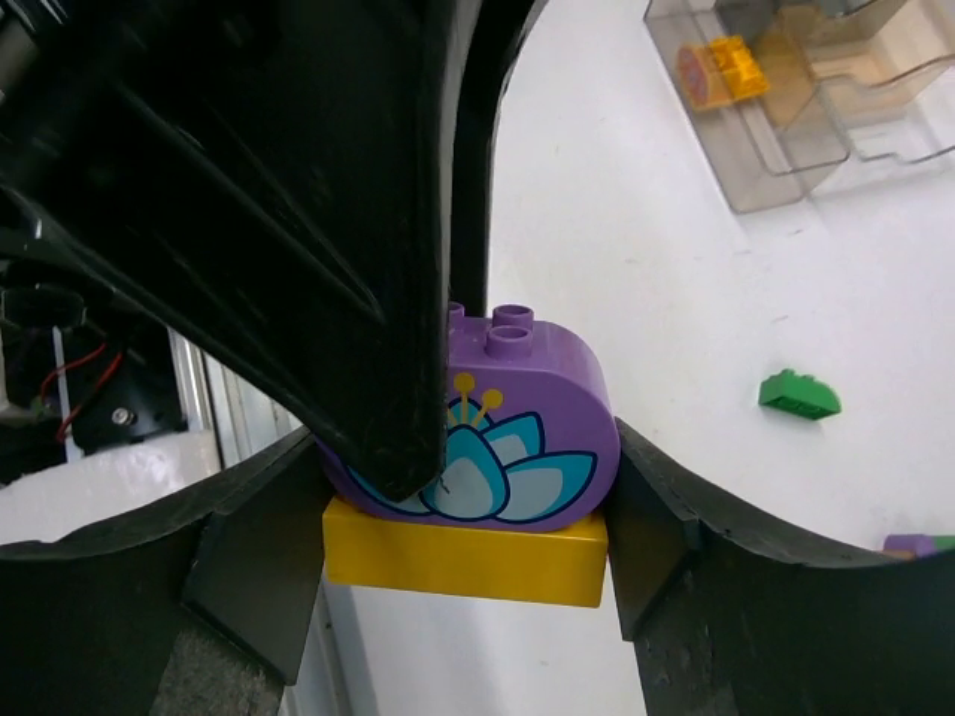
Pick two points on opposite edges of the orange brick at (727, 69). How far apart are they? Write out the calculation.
Actual size ≈ 7.6 cm
Edge pixels: (679, 82), (757, 62)
Apparent size = √((757 - 679)² + (82 - 62)²) = 81 px
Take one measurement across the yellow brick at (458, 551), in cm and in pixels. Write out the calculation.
Actual size ≈ 6.1 cm
Edge pixels: (324, 543), (605, 561)
Apparent size = √((605 - 324)² + (561 - 543)²) = 282 px
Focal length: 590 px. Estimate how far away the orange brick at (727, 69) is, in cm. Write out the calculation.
Distance from the camera = focal length · actual size / apparent size = 590 · 7.6 / 81 = 55.4 cm
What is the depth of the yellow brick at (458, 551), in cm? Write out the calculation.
Distance from the camera = focal length · actual size / apparent size = 590 · 6.1 / 282 = 12.8 cm
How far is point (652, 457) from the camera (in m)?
0.111
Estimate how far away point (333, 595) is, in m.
0.387
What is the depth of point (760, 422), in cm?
45.3
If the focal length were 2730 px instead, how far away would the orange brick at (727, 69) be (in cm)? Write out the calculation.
Distance from the camera = focal length · actual size / apparent size = 2730 · 7.6 / 81 = 256.1 cm
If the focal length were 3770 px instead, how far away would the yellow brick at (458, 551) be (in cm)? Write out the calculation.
Distance from the camera = focal length · actual size / apparent size = 3770 · 6.1 / 282 = 81.5 cm
